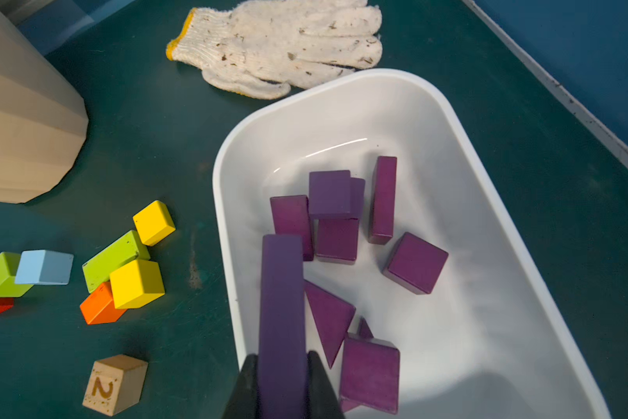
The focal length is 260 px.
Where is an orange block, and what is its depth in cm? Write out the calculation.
Pixel: (99, 308)
Edges: (92, 292), (110, 322)
Size in pixels = sqrt((110 - 92)^2 + (322 - 292)^2) = 35 px
Real size: about 3.1 cm
Distance from the camera = focal length * real size / size in pixels = 260 * 3.1 / 35 = 23.0 cm
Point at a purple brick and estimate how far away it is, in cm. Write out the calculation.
Pixel: (283, 365)
Edges: (259, 344), (305, 344)
Size in pixels = 305 - 259 = 46 px
Real size: about 1.5 cm
Distance from the camera = focal length * real size / size in pixels = 260 * 1.5 / 46 = 8.5 cm
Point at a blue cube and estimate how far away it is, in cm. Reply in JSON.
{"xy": [44, 268], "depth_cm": 25.5}
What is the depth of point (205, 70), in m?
0.299
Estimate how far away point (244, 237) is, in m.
0.200
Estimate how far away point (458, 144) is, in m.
0.157
